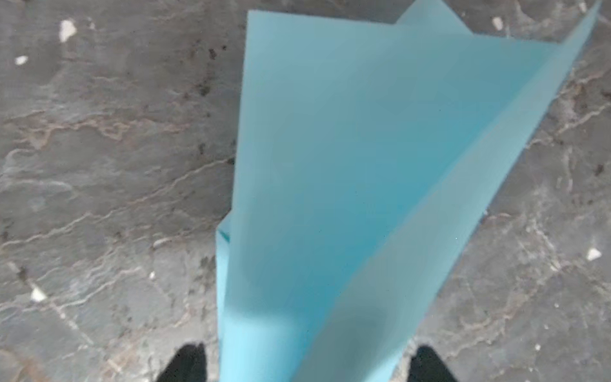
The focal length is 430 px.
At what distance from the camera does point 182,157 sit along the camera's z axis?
0.446 feet

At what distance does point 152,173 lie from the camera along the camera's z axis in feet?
0.449

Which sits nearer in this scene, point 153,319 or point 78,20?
point 78,20

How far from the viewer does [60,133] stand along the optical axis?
134mm

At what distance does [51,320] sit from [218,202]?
0.063m

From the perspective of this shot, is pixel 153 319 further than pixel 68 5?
Yes

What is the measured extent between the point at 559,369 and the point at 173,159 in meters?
0.141

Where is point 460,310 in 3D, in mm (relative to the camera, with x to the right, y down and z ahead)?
(50, 35, 148)

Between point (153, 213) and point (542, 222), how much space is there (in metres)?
0.124

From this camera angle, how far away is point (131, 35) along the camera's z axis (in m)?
0.128

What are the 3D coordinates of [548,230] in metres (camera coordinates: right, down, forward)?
(0.078, 0.011, 0.143)

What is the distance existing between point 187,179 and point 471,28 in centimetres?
9.9

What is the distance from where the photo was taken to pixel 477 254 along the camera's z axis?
145 millimetres

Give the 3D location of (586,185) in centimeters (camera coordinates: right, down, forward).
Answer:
(9.0, -0.2, 14.0)

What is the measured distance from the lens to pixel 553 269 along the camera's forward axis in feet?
0.479

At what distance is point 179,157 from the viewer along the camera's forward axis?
0.446 ft

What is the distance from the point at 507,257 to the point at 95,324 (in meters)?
0.133

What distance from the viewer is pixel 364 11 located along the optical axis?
0.127 metres

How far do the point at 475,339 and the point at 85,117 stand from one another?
14.1cm

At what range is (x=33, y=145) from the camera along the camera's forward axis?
134 mm

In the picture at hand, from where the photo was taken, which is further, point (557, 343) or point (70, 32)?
point (557, 343)
